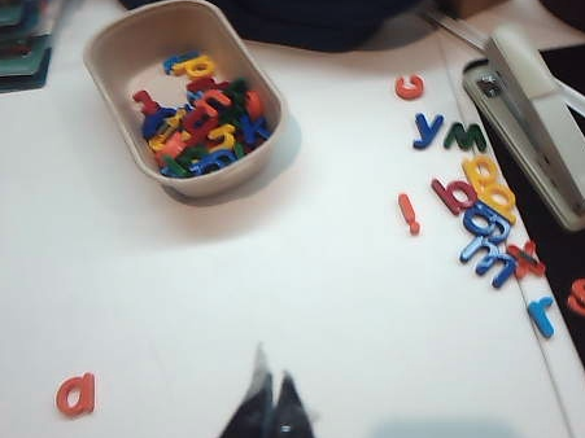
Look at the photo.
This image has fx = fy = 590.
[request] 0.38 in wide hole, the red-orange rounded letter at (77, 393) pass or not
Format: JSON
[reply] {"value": false}
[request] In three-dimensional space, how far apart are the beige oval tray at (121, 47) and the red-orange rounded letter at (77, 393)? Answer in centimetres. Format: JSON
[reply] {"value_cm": 27.2}
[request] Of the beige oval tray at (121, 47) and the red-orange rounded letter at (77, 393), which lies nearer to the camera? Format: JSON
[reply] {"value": "red-orange rounded letter"}
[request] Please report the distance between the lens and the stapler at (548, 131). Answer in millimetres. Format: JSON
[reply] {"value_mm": 409}
